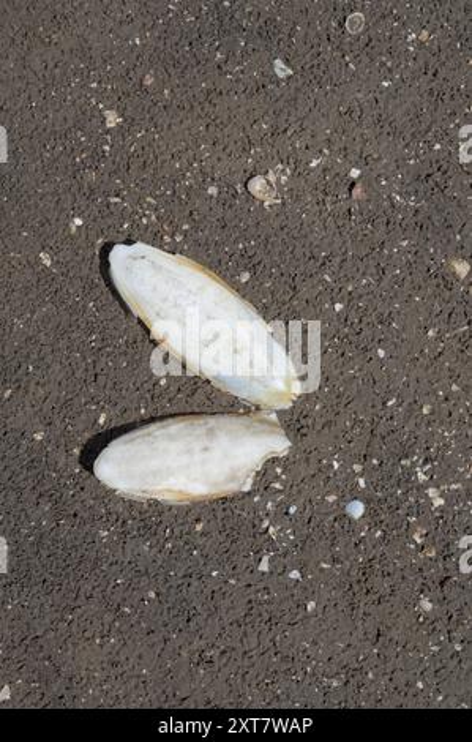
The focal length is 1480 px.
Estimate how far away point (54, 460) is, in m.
1.006
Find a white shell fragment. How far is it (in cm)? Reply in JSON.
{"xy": [191, 457], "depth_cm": 97.9}
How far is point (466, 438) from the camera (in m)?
0.990
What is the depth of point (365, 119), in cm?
100.2
